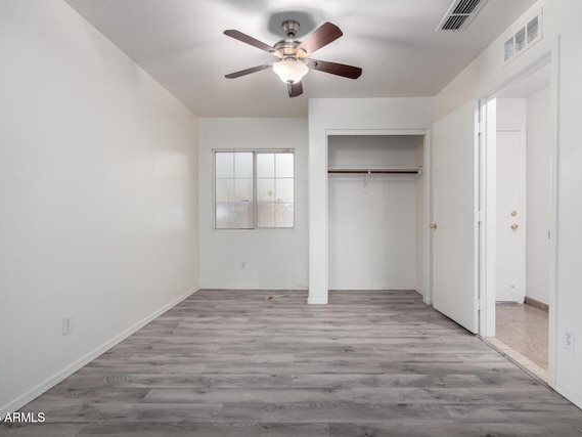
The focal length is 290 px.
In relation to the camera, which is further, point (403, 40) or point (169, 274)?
point (169, 274)

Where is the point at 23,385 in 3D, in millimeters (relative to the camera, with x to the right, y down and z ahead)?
(-1563, 975, 1731)

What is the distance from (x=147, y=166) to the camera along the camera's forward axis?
311cm

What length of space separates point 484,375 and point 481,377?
0.15ft

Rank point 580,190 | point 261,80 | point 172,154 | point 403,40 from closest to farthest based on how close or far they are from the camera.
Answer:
point 580,190 < point 403,40 < point 261,80 < point 172,154

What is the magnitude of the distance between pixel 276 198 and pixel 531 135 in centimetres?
345

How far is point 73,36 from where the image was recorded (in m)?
2.13

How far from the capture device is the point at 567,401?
167 centimetres

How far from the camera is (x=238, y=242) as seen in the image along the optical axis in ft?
14.8

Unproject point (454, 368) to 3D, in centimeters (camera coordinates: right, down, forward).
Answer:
(120, 110, 206)

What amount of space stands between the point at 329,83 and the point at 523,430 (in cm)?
325

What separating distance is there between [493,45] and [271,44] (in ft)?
6.27

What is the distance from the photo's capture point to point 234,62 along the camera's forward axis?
9.16 ft

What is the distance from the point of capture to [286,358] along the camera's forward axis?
2258 millimetres

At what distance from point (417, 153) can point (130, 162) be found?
3.68 meters

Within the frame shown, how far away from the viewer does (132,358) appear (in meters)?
2.30

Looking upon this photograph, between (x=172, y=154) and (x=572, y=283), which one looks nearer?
(x=572, y=283)

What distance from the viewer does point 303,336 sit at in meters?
2.69

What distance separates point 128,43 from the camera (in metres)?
2.53

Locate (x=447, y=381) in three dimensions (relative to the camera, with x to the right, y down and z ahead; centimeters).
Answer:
(106, 110, 190)

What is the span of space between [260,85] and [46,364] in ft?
10.0

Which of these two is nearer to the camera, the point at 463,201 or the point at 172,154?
the point at 463,201

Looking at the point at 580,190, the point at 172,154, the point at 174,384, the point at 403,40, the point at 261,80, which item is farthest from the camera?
the point at 172,154
